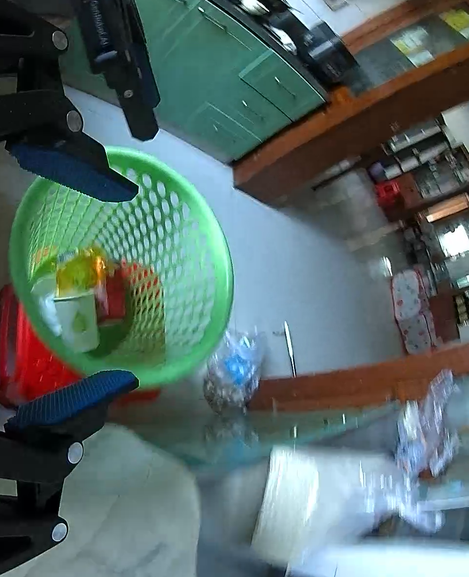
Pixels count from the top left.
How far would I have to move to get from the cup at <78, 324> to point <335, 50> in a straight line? Roughly 58.7 in in a straight line.
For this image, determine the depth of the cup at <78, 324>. Around 15.6 in.
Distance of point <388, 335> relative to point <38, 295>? They're about 135.4 in apart.
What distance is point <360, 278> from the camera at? It's about 109.0 in away.
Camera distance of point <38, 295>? Its depth is about 15.6 in.
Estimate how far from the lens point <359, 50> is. It's 45.9 in away.
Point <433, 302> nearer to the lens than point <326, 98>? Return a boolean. False
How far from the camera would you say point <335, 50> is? Maybe 39.9 in.
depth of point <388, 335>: That's 121.7 in.
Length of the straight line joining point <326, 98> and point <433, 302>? Close to 157.1 in.
